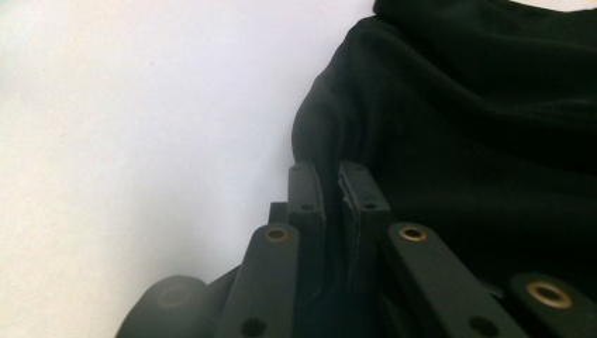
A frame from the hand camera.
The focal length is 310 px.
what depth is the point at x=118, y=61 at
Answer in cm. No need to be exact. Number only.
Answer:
18
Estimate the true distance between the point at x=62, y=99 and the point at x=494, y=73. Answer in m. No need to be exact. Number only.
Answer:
0.23
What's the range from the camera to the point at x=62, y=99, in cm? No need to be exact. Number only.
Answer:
17
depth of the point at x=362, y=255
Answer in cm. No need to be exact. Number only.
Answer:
7
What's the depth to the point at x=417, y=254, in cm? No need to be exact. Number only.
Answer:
6
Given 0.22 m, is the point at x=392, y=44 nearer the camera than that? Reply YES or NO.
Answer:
YES
